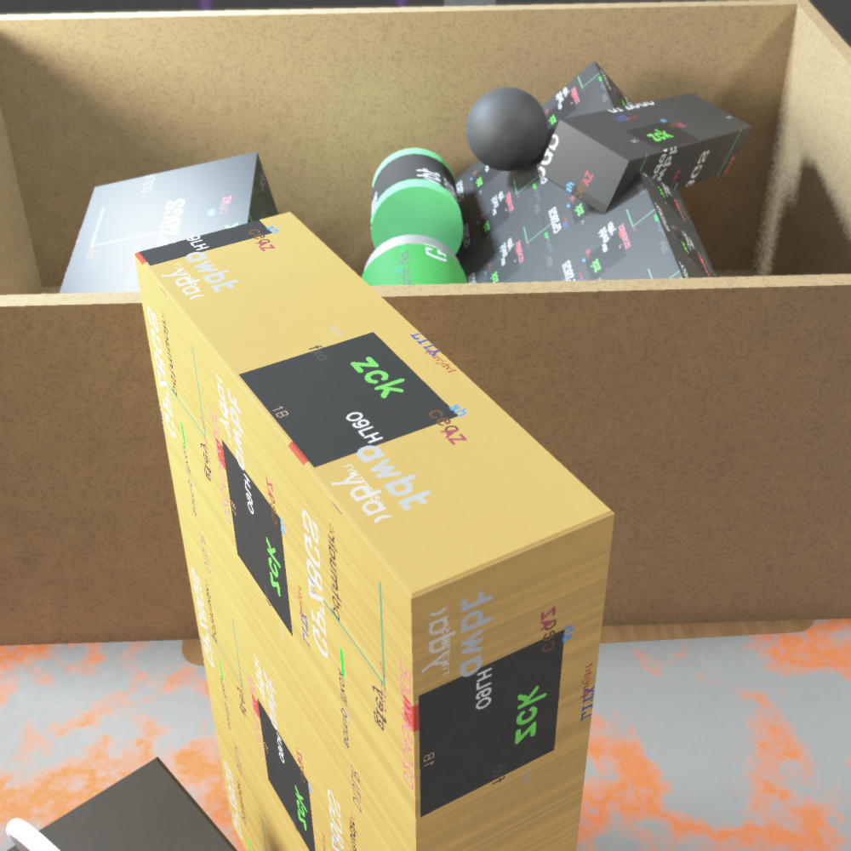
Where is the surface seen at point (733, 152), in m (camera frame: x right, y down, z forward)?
(0.212, -0.188, 0.839)

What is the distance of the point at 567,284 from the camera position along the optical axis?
0.56 meters

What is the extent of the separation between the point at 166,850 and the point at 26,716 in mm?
206

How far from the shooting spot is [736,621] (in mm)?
690

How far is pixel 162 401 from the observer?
429mm

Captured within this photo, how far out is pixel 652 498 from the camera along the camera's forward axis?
0.63 metres

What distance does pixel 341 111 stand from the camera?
35.72 inches

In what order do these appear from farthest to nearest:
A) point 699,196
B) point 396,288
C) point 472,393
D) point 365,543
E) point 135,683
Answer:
point 699,196
point 135,683
point 396,288
point 472,393
point 365,543

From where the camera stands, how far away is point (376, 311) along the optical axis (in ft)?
1.20

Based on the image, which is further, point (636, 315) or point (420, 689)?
point (636, 315)

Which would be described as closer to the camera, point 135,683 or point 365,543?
point 365,543

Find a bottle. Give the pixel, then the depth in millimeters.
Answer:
(415,199), 786 millimeters

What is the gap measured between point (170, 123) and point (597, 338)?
1.544ft

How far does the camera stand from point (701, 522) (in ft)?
2.11

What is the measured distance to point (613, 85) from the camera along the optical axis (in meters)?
0.86

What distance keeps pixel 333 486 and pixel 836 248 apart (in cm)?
60.2

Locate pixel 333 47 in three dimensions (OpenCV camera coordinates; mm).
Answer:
(-67, -273, 878)

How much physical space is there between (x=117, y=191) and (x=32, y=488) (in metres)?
0.21
